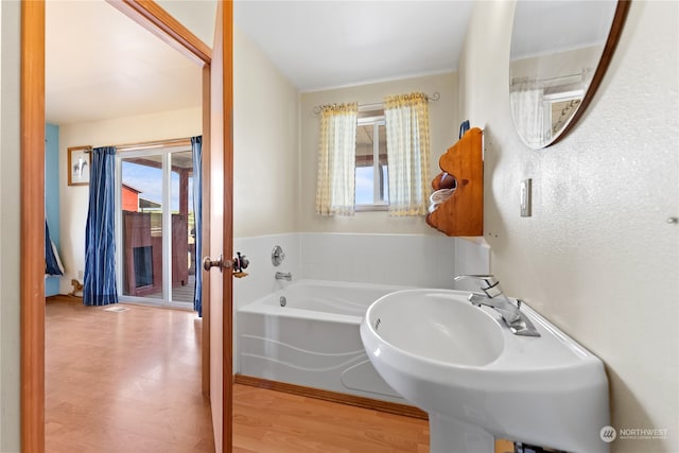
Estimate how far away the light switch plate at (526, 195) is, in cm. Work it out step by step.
Endpoints: (526, 178), (526, 217)
True size ≈ 12.7 cm
Size in the image = 217 - 178 = 39 px
Focal length ≈ 280 px
Distance from the camera = focal length * true size / size in the image = 280 * 12.7 / 39 = 91.2 cm
